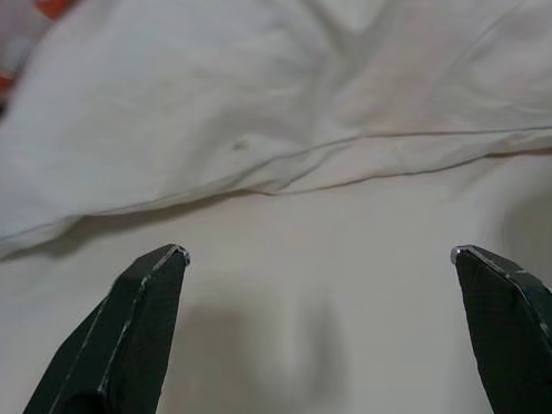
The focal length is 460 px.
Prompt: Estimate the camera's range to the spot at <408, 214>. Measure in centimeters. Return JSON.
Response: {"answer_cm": 32.4}

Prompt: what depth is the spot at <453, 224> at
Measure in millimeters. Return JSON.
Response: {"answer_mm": 315}

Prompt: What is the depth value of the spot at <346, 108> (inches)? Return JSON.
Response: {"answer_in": 11.2}

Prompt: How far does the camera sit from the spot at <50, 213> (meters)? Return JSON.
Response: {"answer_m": 0.267}

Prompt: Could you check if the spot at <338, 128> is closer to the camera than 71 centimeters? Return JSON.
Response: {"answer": true}

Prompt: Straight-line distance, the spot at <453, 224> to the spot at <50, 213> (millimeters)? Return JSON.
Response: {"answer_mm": 260}

